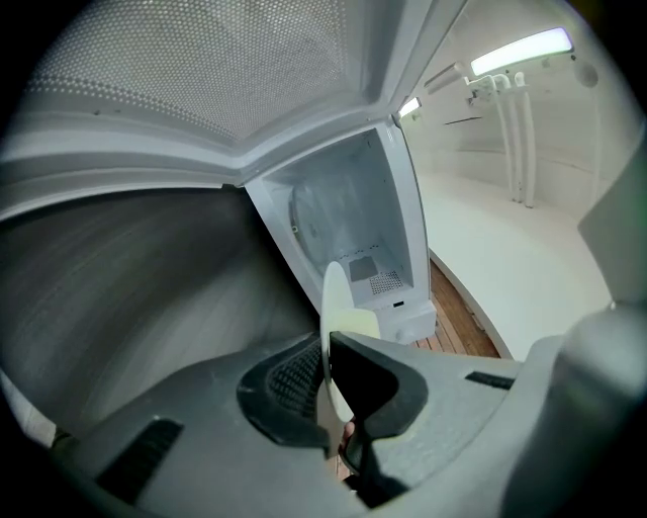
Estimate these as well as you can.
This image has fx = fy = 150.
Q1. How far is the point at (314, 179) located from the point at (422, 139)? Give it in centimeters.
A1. Roughly 390.7 centimeters in a straight line.

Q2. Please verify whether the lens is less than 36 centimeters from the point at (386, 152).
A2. yes

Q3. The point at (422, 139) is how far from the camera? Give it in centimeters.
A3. 257.3 centimeters from the camera.

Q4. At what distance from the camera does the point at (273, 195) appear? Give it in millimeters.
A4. Approximately 230 millimeters.

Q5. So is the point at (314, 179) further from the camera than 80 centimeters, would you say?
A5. no

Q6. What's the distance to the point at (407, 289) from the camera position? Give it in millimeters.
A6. That's 276 millimeters.

